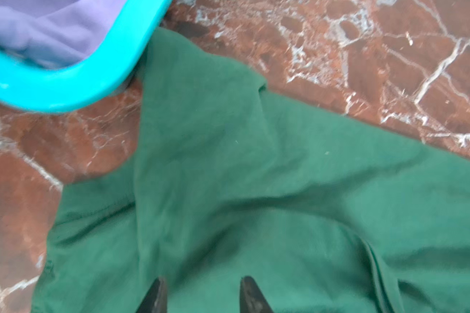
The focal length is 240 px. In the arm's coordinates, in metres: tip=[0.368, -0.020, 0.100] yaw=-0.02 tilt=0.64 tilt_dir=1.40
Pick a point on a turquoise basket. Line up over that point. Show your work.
Turquoise basket: pixel (30, 87)
Going straight down, the gripper lands at: (188, 248)
Error right in the image ≈ -0.061 m
Error up in the image ≈ 0.070 m
Image right, in the arm's axes = (cos(yaw), sin(yaw)) = (cos(-0.02), sin(-0.02)) = (1.000, -0.020)
Image up, in the arm's axes = (-sin(yaw), cos(yaw)) = (0.020, 1.000)
Move = error right × image right + error up × image up = -0.061 × (1.000, -0.020) + 0.070 × (0.020, 1.000) = (-0.060, 0.071) m
Goal = tip + move = (0.368, -0.020) + (-0.060, 0.071) = (0.308, 0.051) m
Length of the move = √((-0.060)² + 0.071²) = 0.093 m
Lined up already (within 0.02 m)? 0.093 ≥ 0.02, so no
